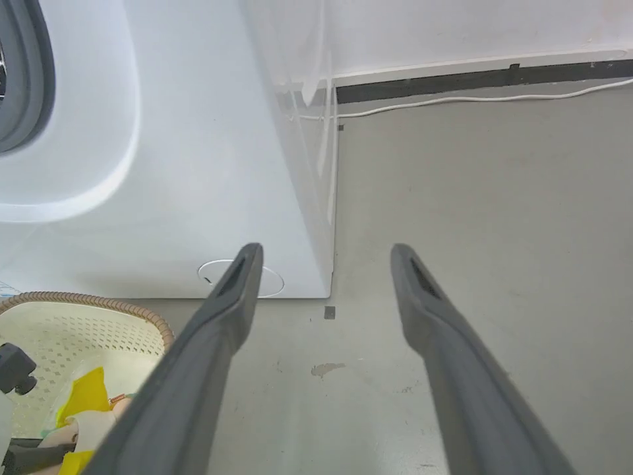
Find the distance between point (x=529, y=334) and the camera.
16.9 in
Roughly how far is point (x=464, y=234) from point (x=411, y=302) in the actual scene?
19.5 in
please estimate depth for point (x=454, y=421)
2.6 in
